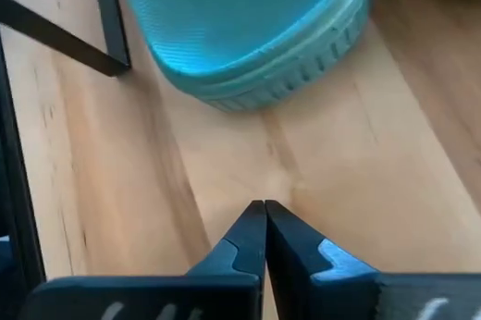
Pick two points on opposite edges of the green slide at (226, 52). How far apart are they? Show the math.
Actual size ≈ 6.5 cm
Opposite edges: (151, 52), (347, 52)
Apparent size = 347 - 151 = 196 px
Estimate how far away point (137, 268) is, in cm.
12.9
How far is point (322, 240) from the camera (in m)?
0.074
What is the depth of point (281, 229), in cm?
8.1
